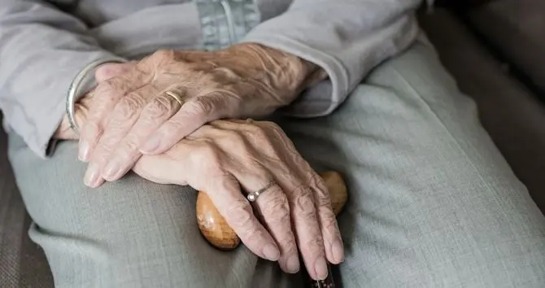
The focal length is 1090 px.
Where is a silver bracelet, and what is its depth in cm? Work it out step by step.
Location: (76, 89)
Opposite edges: (67, 115), (100, 59)
Size in the image = √((100 − 67)² + (115 − 59)²) = 65 px
Real size ≈ 5.0 cm
Distance = focal length × real size ÷ size in the image = 1090 × 5.0 ÷ 65 = 83.8 cm
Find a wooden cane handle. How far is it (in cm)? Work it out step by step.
Location: (229, 237)
Opposite edges: (198, 227), (345, 188)
Size in the image = √((345 − 198)² + (227 − 188)²) = 152 px
Real size ≈ 11.0 cm
Distance = focal length × real size ÷ size in the image = 1090 × 11.0 ÷ 152 = 78.9 cm
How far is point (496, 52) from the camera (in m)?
1.125
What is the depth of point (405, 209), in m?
0.820
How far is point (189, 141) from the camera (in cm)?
80.5
